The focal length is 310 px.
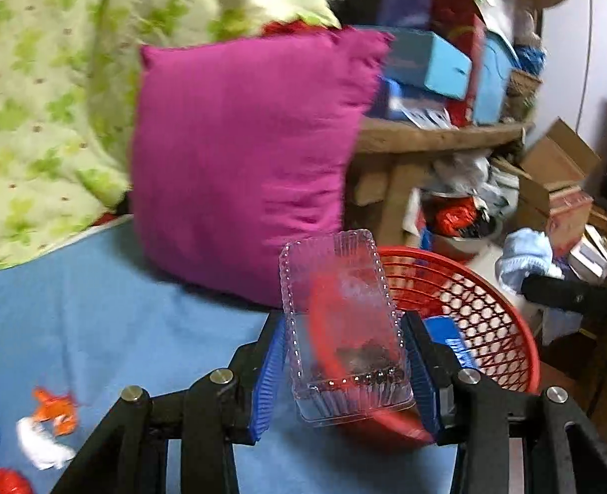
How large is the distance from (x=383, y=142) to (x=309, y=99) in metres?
0.18

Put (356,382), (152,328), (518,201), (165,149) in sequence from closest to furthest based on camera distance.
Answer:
(356,382) < (165,149) < (152,328) < (518,201)

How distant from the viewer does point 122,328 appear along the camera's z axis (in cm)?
37.0

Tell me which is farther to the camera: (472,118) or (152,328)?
(472,118)

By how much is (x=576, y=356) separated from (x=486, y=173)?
772mm

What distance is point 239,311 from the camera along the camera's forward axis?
42.4 cm

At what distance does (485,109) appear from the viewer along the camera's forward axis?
0.75 metres

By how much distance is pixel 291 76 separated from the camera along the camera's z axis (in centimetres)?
27.5

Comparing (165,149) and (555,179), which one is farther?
(555,179)

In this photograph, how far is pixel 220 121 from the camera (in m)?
0.30

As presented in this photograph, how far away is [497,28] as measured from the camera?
0.56m

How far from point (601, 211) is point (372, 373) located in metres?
2.23

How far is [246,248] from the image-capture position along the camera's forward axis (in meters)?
0.34

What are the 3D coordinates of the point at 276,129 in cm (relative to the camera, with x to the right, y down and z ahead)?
(-2.9, -11.7, 29.0)

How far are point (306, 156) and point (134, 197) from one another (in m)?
0.28

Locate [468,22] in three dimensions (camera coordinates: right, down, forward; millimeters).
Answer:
(365, -524, 489)

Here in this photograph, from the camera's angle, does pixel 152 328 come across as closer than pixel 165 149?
No

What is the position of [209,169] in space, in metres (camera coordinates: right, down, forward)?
(-0.105, -0.084, 0.321)

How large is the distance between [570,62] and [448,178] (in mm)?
1672

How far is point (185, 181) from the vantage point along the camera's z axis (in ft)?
1.11

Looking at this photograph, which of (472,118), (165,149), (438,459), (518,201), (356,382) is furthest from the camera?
(518,201)

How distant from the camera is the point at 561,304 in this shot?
11.8cm

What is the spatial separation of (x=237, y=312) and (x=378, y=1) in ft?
2.10
